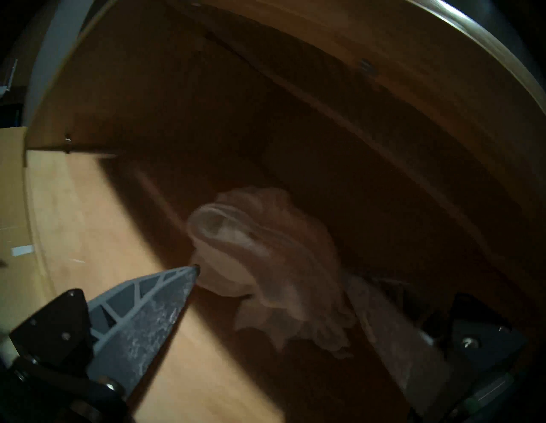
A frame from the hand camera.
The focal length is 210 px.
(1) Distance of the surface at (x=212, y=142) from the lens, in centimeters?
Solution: 30.9 cm.
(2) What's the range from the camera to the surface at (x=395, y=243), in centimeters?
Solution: 31.7 cm.
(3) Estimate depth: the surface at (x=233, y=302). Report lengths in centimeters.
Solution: 14.8 cm.
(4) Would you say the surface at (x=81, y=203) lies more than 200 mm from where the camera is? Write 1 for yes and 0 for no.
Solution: 0
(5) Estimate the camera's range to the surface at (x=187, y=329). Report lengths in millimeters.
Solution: 117 mm.
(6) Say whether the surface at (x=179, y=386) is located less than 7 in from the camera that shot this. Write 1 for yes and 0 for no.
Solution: 1
